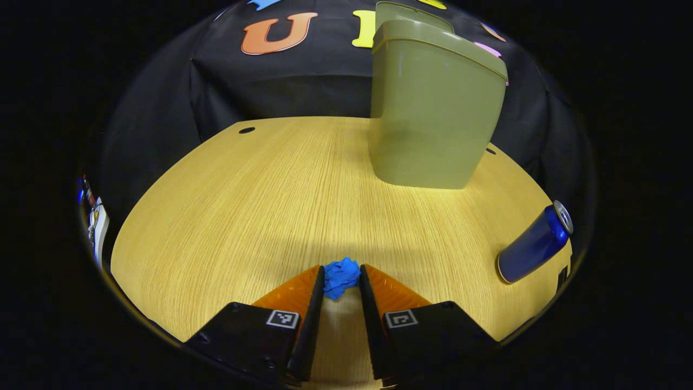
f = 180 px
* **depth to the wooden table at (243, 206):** 21 cm
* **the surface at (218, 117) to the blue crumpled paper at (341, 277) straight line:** 78 cm
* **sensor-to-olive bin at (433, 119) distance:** 17 cm
